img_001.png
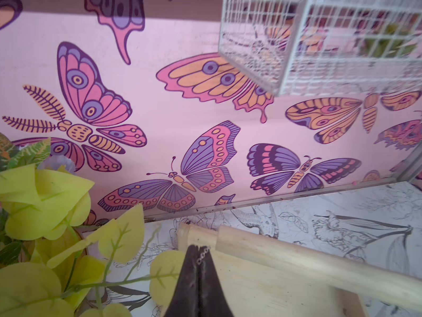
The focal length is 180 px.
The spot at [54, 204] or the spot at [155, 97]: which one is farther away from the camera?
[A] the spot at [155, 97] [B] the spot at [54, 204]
[A]
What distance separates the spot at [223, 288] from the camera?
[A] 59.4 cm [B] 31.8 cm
[B]
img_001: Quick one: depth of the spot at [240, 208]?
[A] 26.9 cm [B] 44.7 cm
[B]
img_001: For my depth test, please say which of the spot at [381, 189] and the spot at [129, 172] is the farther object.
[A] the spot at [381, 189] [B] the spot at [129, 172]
[A]
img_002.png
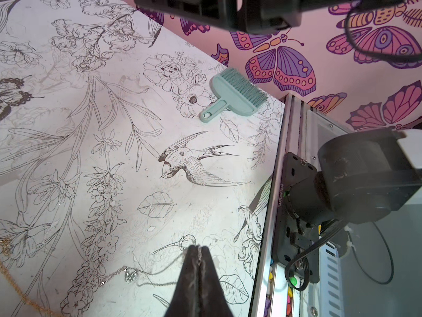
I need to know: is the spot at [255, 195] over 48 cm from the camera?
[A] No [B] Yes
[A]
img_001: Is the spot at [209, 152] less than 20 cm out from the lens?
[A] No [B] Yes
[A]
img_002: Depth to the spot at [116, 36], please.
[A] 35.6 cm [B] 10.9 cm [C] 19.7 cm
[A]
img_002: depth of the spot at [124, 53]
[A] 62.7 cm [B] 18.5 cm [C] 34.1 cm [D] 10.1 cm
[C]
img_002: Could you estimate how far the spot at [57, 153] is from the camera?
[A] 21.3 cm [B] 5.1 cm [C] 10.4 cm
[A]
